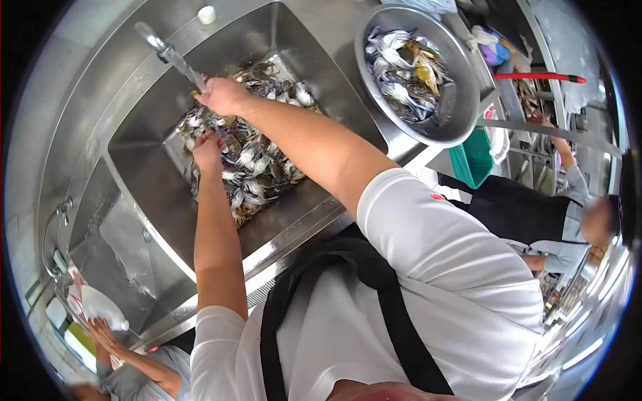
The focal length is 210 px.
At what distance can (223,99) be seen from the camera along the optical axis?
12.40 inches

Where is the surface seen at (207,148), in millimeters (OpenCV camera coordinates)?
(-266, -125, 419)

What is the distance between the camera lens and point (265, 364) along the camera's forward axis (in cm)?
16.4

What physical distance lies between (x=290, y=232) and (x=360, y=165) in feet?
1.013

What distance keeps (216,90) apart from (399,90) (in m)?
0.390

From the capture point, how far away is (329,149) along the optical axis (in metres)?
0.244

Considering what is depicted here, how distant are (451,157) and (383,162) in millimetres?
1091

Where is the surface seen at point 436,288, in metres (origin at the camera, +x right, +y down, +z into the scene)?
(0.096, 0.073, 0.141)

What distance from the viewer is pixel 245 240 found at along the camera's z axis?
73.6 centimetres

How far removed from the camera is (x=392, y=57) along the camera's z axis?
37.1cm

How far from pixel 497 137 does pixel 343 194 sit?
1.303m

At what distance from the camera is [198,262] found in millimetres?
315

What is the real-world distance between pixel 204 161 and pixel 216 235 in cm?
17.9

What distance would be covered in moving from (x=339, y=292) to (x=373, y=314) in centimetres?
6.0

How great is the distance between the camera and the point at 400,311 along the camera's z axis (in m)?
0.155

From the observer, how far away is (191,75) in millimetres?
237

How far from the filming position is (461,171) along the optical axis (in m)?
1.035

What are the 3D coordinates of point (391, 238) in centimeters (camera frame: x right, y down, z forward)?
(6.6, 3.5, 18.4)
